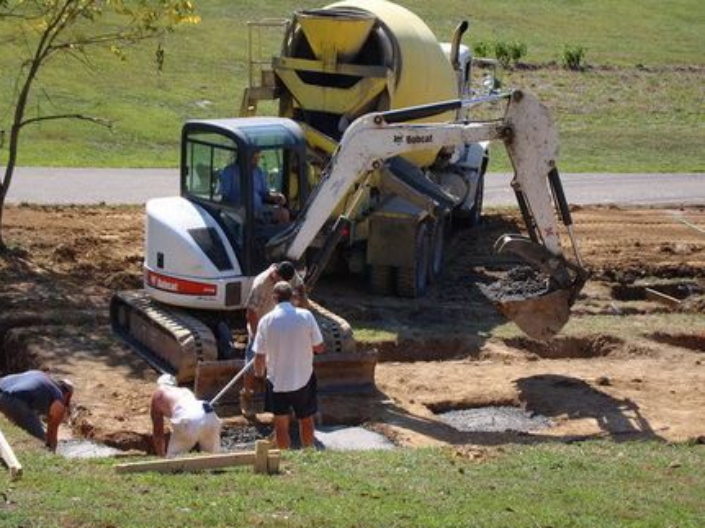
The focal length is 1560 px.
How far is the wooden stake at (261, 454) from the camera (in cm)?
1260.2
